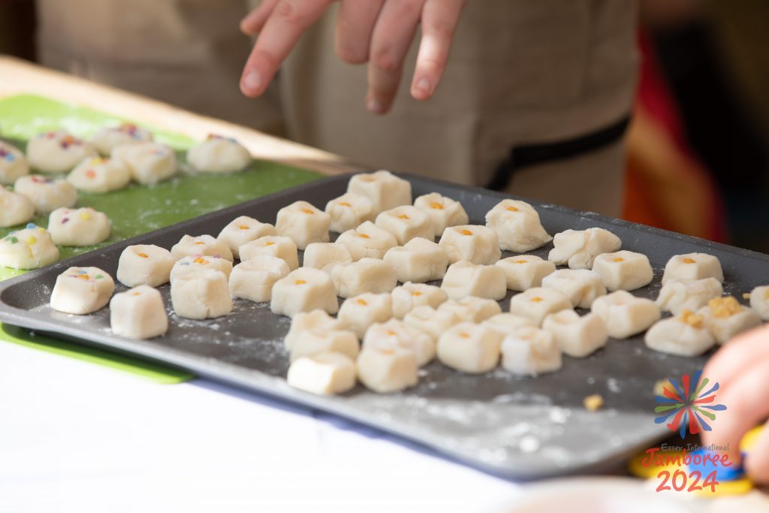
sensor-to-white dough ball located at x=582, y=247 distance: 709 millimeters
the white fondant sweet located at x=323, y=374 real-world length: 26 millimeters
the white fondant sweet located at x=323, y=374 distance from lens: 583 millimeters
the white dough ball located at x=582, y=247 longest visible dimension: 34 millimeters
